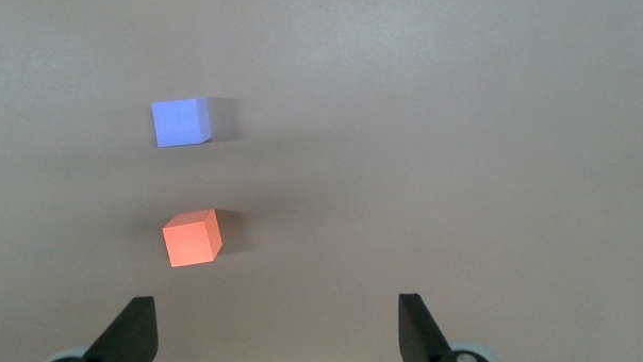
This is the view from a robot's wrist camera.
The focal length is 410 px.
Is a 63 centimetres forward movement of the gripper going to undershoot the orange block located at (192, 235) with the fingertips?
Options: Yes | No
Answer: No
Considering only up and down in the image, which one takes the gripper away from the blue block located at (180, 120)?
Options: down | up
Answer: down
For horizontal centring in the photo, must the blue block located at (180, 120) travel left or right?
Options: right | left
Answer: right
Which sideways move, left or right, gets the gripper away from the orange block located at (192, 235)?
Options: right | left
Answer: right
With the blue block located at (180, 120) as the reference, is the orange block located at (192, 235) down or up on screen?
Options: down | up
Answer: down
